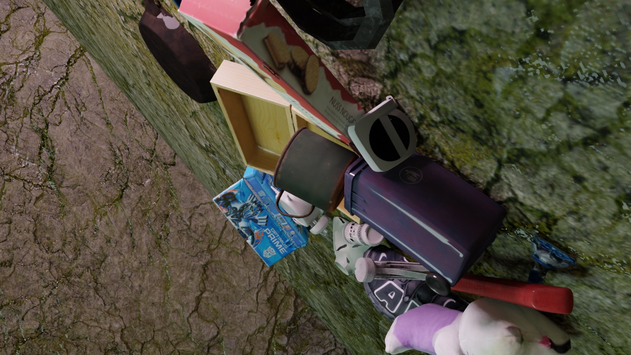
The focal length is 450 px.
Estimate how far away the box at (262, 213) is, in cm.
104.0
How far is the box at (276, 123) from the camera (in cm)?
70.9
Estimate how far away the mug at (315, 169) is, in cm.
56.3
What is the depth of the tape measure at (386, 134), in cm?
47.4
